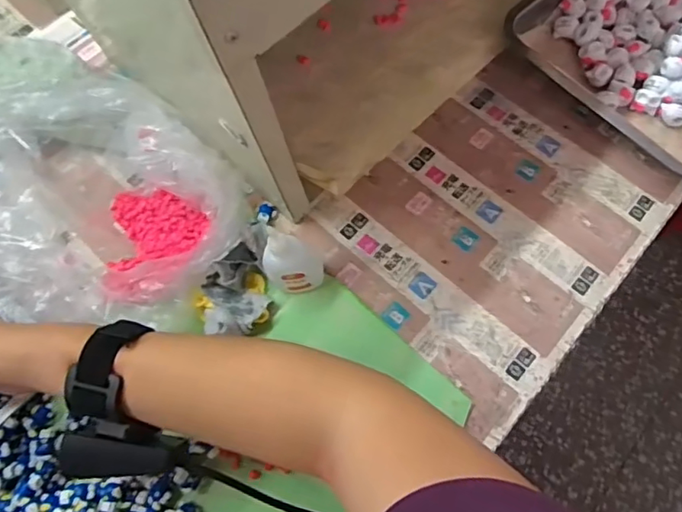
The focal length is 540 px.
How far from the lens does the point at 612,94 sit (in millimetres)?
484

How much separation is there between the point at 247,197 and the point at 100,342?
20.5cm

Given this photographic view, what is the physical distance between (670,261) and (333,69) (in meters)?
0.997

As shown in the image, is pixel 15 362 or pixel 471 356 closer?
pixel 15 362

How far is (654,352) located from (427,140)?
82.9 cm

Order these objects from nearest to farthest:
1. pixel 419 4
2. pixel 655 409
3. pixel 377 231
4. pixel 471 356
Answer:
1. pixel 471 356
2. pixel 377 231
3. pixel 419 4
4. pixel 655 409

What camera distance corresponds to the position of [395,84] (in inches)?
20.77

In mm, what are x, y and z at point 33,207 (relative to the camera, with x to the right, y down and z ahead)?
(-262, -45, 509)

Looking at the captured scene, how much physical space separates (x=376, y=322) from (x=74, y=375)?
216 mm

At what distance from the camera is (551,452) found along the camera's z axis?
3.363 ft

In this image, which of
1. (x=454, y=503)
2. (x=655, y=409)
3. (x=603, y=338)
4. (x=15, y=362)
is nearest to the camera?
(x=454, y=503)

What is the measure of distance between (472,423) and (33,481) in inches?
12.81

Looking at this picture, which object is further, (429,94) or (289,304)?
(429,94)

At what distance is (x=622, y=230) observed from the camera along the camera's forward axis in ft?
1.502

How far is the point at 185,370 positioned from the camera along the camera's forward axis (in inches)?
13.32

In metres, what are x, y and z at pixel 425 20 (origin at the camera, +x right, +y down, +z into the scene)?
(0.092, -0.250, 0.549)

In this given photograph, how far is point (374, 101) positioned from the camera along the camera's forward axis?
0.523 meters

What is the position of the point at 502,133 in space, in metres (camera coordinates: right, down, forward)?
(0.161, -0.121, 0.508)

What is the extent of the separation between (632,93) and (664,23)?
0.344ft

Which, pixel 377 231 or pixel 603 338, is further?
pixel 603 338

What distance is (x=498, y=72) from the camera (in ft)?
1.726

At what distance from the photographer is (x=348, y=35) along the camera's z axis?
21.98 inches

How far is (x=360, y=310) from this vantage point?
461 millimetres
